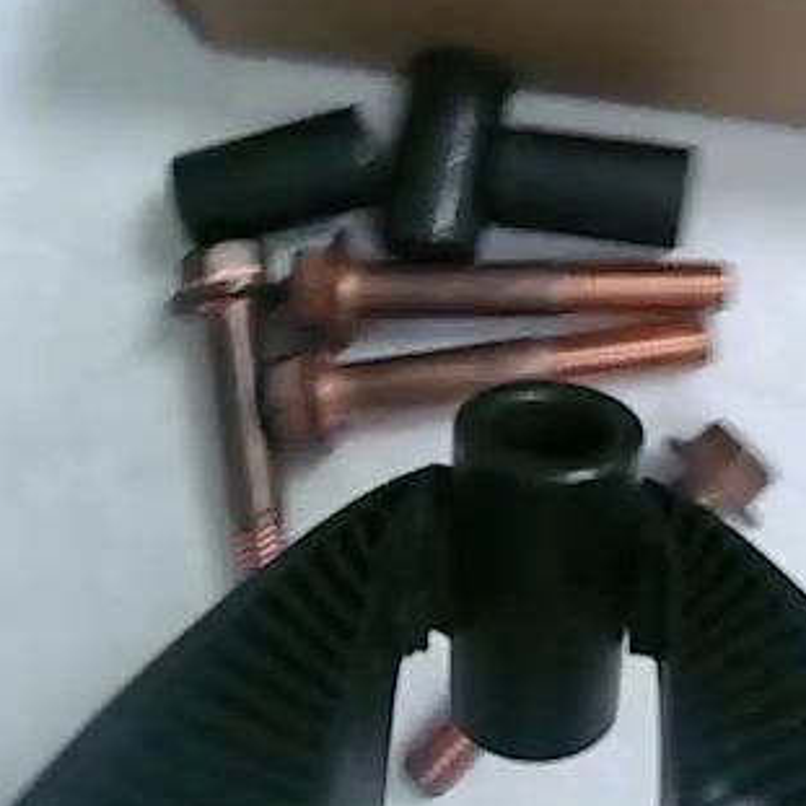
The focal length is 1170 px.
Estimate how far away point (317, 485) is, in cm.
21.3
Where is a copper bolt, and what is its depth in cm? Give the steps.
Pixel: (221, 283)
Endpoints: (215, 245), (237, 558)
Size in pixels = √((237 - 215)² + (558 - 245)²) = 314 px
Actual size ≈ 5.6 cm
Depth = focal length × actual size / size in pixels = 1170 × 5.6 / 314 = 20.9 cm
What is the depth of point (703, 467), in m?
0.199
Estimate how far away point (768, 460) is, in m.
0.208
